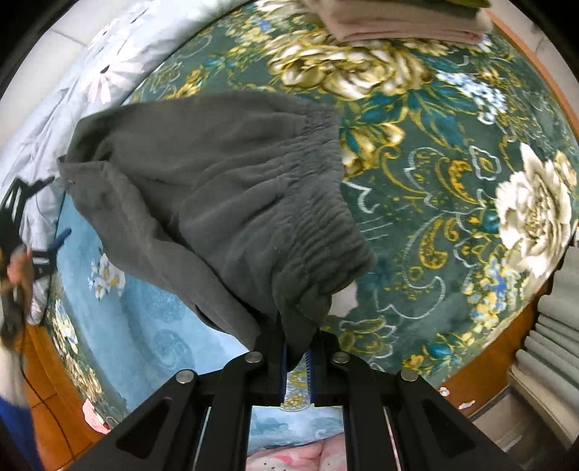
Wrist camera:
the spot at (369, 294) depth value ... 245 millimeters
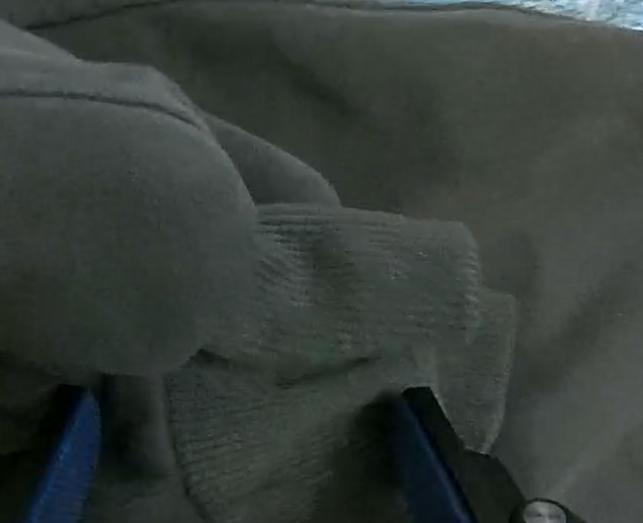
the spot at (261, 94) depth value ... 138 millimeters
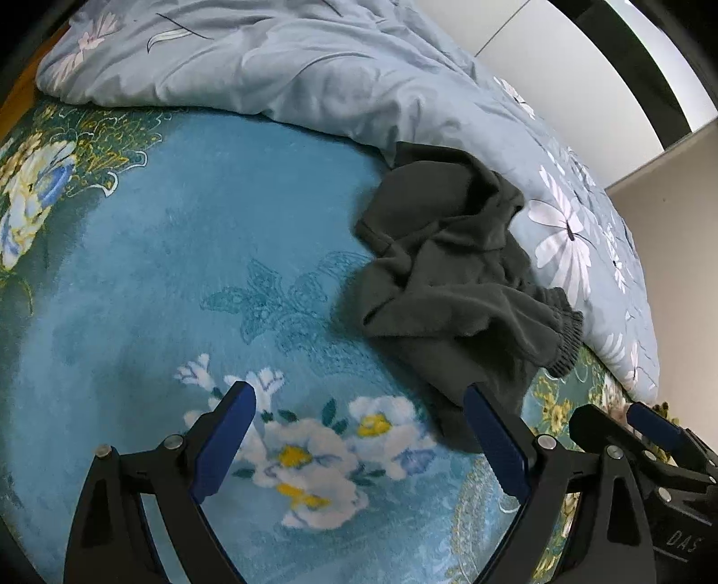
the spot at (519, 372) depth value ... 239 millimeters
